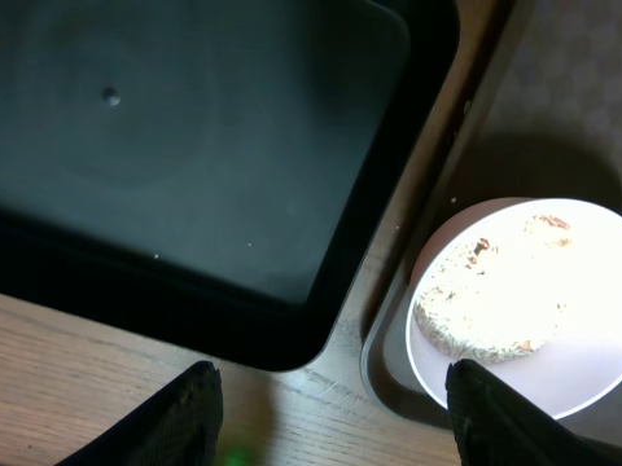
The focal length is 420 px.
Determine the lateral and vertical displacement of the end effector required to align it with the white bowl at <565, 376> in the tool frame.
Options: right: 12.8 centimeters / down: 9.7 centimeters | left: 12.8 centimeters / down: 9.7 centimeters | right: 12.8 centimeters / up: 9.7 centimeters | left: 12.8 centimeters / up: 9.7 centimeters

right: 12.8 centimeters / down: 9.7 centimeters

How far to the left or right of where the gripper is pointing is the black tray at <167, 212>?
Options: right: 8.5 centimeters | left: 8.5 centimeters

left: 8.5 centimeters

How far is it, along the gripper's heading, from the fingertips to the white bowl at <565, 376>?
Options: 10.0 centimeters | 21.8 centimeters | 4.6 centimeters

10.0 centimeters

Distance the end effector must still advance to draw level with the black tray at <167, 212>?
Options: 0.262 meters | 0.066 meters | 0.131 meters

0.131 meters

